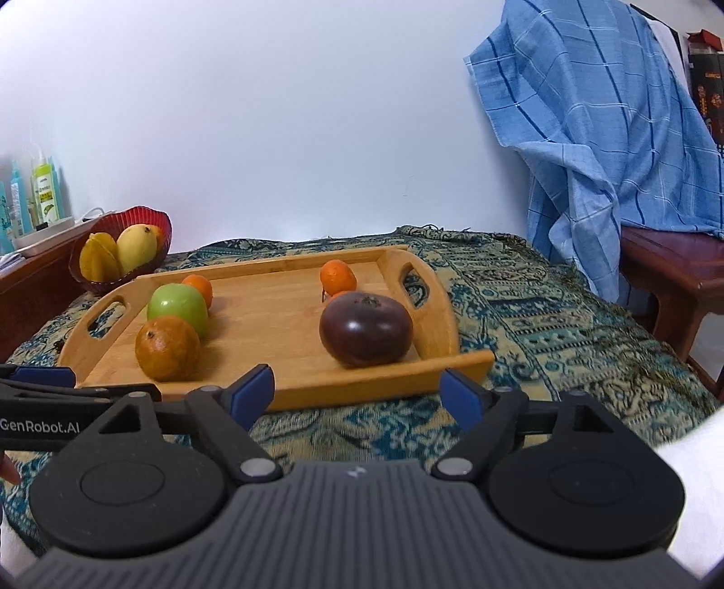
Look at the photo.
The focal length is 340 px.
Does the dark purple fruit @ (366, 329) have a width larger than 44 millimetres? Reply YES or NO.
YES.
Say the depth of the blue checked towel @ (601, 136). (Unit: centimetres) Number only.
50.0
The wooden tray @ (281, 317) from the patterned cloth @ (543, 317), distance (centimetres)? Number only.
26.6
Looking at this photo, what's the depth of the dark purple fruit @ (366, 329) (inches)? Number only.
8.6
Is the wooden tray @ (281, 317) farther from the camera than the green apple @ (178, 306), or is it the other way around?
wooden tray
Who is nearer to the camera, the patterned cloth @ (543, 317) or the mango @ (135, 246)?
patterned cloth
